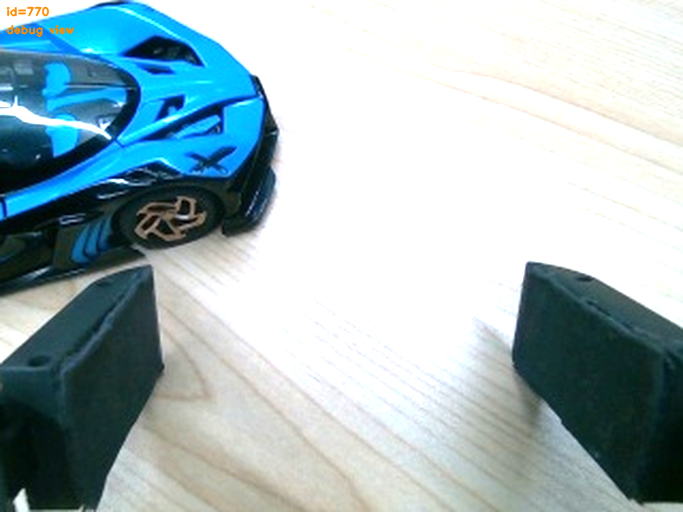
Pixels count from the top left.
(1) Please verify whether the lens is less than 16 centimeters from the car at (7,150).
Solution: yep
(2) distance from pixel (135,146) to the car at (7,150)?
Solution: 2.6 centimeters or so.
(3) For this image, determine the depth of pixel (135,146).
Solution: Close to 9.9 centimeters.
